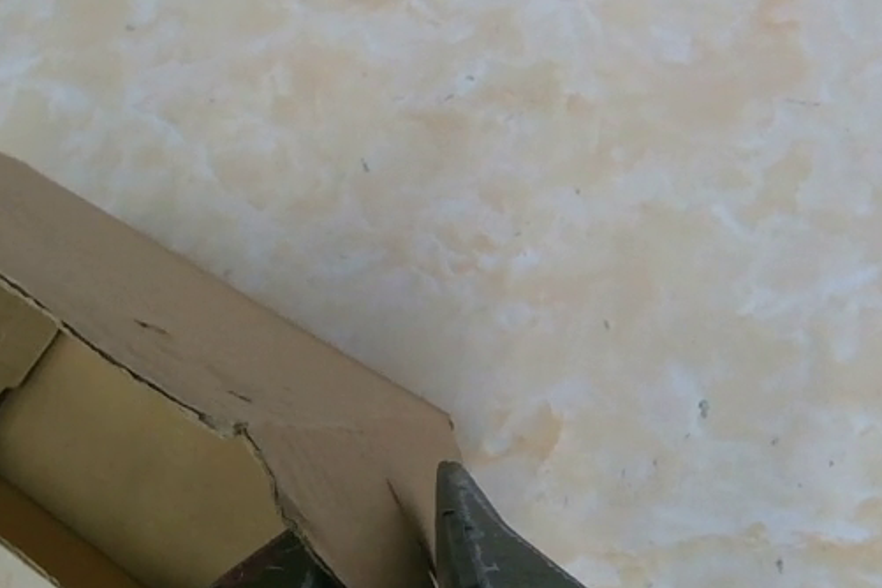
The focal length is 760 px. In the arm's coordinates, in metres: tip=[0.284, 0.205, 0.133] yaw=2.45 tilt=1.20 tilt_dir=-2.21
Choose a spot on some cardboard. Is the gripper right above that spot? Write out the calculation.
Cardboard: pixel (124, 418)
Spot straight below the gripper: (447, 545)
Error right in the picture: about -0.118 m
Error up in the picture: about 0.045 m
Picture right, in the arm's axes = (cos(yaw), sin(yaw)) = (cos(2.45), sin(2.45)) = (-0.770, 0.638)
Picture up, in the arm's axes = (-sin(yaw), cos(yaw)) = (-0.638, -0.770)
Move = error right * picture right + error up * picture up = -0.118 * (-0.770, 0.638) + 0.045 * (-0.638, -0.770) = (0.062, -0.110) m
New position = tip + move = (0.284, 0.205) + (0.062, -0.110) = (0.346, 0.095) m
Length of the move = sqrt(0.062^2 + (-0.110)^2) = 0.126 m
Lined up (within 0.02 m)? 0.126 >= 0.02, so no
